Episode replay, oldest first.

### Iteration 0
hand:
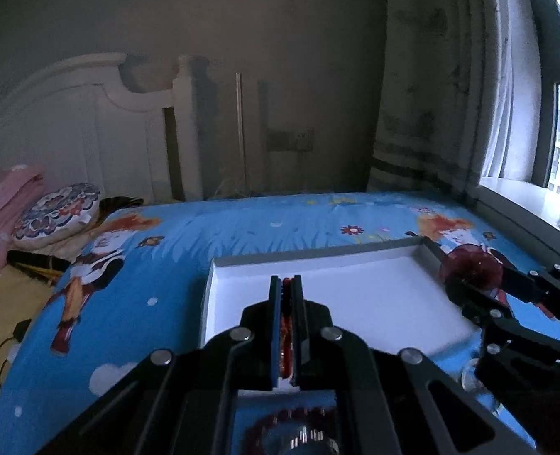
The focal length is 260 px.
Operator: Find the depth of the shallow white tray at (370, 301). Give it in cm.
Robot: Its depth is about 26 cm.
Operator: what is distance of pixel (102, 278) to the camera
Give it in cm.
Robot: 30 cm, roughly.
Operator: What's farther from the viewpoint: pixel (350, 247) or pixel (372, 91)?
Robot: Farther: pixel (372, 91)
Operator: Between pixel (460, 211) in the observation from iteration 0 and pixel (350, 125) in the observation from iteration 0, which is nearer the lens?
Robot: I'd say pixel (460, 211) in the observation from iteration 0.

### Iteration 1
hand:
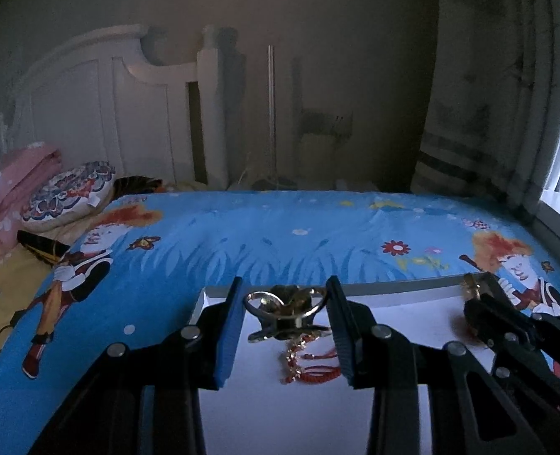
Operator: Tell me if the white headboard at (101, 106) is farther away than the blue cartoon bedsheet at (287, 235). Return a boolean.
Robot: true
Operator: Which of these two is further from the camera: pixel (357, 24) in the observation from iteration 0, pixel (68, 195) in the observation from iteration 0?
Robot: Pixel (357, 24) in the observation from iteration 0, I'd say.
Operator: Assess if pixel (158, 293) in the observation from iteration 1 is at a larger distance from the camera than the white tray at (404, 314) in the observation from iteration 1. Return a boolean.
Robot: true
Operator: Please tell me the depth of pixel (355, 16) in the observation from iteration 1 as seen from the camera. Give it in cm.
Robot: I'd estimate 61 cm.
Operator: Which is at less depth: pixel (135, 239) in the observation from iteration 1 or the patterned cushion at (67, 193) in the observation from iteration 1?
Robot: Going with pixel (135, 239) in the observation from iteration 1.
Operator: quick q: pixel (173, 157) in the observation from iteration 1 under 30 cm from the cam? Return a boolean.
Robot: false
